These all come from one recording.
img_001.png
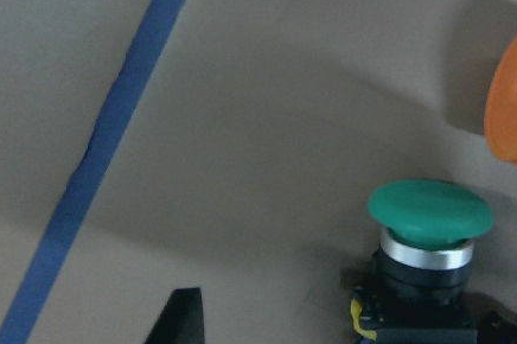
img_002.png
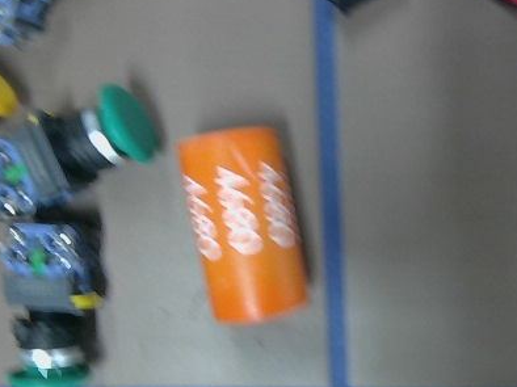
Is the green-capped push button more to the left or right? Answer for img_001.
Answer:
right
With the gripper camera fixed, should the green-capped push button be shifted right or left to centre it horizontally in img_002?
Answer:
right
